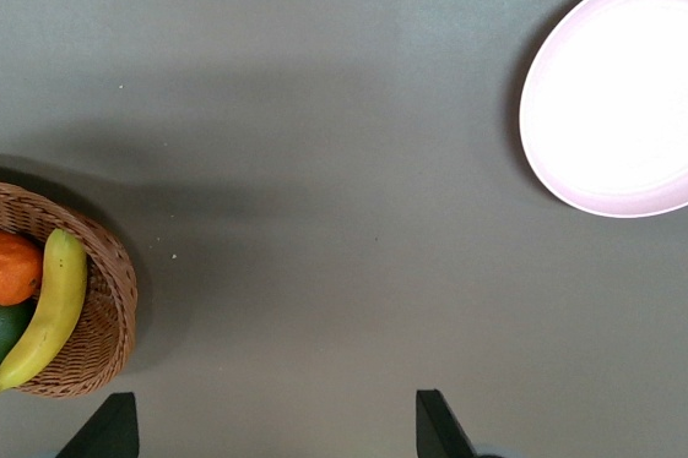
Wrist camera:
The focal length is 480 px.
In the camera view, which side of the banana, left or right, faces away from the gripper?
A. left B. right
A
Which side should I shove the orange fruit at column 1, row 265 from, left or right, so it slides out of the frame across the more distant side edge?
A. left B. right
A
